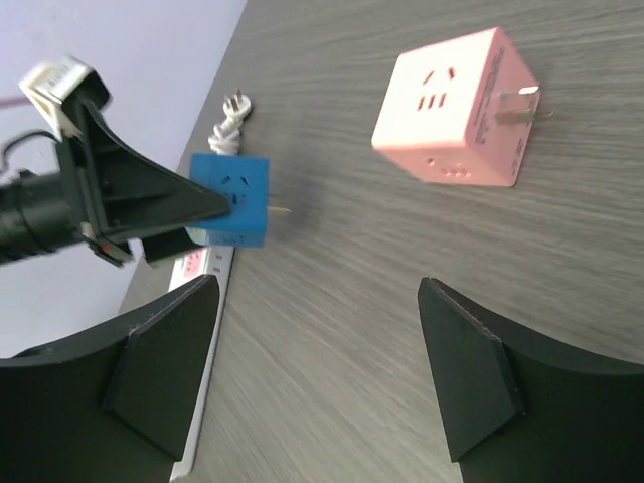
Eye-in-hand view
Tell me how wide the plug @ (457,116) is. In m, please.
0.081

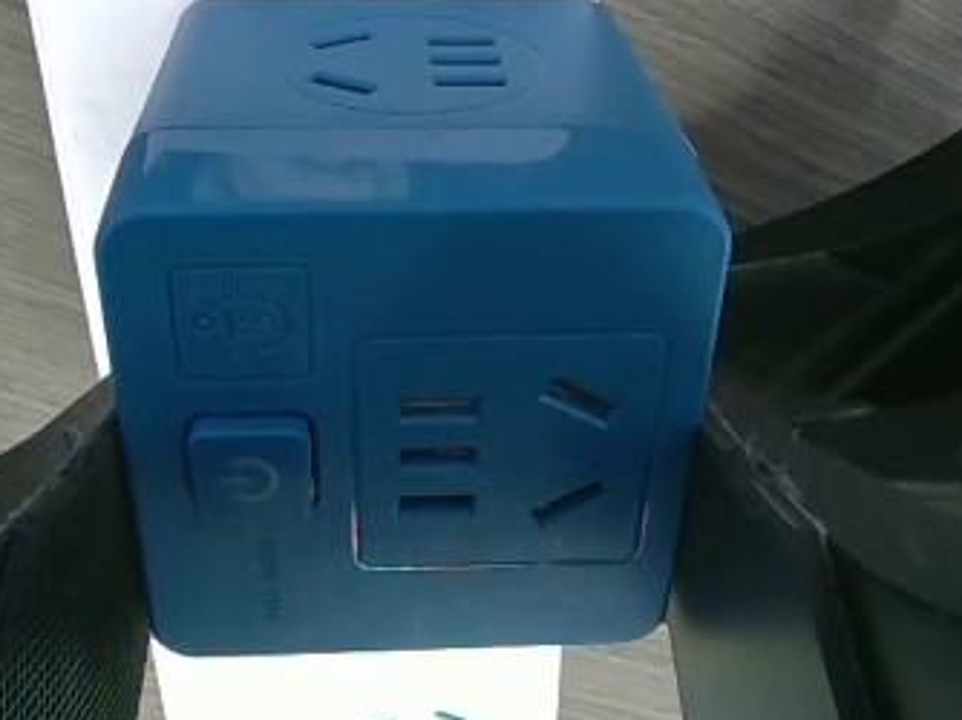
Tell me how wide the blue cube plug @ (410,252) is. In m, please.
0.057

